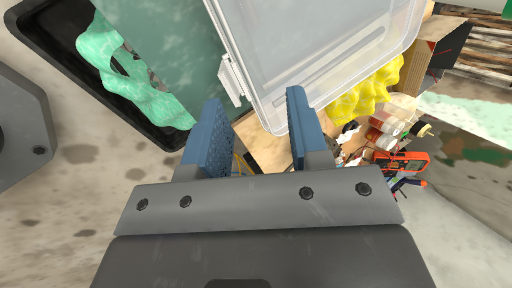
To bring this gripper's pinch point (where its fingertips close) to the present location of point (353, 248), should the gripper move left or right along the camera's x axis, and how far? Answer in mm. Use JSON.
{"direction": "right", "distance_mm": 25}

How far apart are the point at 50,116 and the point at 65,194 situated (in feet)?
0.89

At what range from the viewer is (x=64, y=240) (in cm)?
65.4

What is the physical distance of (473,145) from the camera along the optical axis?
23.41 inches

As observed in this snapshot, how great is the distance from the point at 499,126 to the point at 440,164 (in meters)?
0.23

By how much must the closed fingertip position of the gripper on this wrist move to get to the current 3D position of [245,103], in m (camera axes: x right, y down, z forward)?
(-0.011, -0.020, 0.058)

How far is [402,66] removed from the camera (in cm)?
41.0

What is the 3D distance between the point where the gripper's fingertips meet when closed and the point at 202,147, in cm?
5.1

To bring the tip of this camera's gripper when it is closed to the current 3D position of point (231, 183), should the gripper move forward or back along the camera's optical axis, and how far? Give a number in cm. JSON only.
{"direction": "back", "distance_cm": 6.1}

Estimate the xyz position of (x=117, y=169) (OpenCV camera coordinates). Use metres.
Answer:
(-0.442, 0.081, 0.592)

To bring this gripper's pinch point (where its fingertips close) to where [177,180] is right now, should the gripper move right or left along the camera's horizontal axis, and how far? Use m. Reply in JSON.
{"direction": "left", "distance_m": 0.035}

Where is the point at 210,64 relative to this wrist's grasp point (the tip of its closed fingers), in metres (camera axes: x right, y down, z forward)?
(-0.038, -0.043, 0.020)

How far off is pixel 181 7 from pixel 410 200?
113.5 cm

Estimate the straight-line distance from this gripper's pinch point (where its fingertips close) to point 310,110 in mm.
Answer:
44

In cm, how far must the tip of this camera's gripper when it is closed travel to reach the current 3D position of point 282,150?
28.1

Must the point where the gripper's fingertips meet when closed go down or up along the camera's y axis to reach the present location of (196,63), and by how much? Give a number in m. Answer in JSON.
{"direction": "up", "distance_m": 0.042}

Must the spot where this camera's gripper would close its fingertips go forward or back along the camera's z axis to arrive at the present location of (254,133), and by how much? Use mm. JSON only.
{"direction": "forward", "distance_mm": 203}

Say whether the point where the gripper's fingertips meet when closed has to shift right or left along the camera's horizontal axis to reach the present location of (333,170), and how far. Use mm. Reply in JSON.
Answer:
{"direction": "right", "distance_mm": 26}

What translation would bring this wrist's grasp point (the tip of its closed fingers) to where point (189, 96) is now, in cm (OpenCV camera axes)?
(-5.7, -1.9, 2.7)

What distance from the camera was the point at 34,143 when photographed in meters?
0.41
